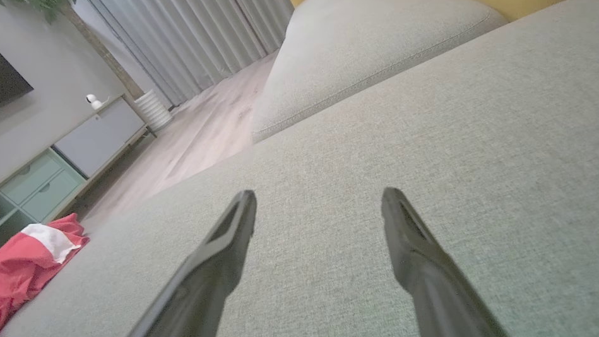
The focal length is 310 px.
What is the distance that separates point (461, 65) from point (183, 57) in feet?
13.078

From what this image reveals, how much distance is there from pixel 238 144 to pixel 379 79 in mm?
1249

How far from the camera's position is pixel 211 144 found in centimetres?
199.5

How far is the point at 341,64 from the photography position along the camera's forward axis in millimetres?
632

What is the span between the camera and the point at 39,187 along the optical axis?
1967 millimetres

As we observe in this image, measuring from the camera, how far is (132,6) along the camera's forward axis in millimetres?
3513

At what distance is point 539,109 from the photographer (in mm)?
217

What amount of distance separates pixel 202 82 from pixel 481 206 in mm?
4135

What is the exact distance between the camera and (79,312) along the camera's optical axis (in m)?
0.333

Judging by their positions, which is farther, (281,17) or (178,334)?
(281,17)

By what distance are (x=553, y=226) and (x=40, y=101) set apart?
323.6 cm

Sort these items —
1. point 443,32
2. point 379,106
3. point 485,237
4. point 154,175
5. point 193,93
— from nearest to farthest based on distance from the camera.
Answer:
point 485,237, point 379,106, point 443,32, point 154,175, point 193,93

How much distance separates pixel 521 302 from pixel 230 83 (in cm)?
349.9

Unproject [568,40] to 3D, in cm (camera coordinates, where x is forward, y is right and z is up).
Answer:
(27.2, 25.1, 12.0)

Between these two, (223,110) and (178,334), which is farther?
(223,110)

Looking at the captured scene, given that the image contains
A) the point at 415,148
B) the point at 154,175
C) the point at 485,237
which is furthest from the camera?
the point at 154,175

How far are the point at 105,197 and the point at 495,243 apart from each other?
260.6cm

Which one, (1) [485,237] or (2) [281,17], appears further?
(2) [281,17]

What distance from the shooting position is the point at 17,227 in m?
1.877

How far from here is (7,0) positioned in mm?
2540

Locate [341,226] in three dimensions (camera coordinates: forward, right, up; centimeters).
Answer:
(22.7, 3.1, -4.3)

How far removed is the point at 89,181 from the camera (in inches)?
90.24

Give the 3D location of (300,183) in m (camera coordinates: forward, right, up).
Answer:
(0.296, 0.001, -0.015)
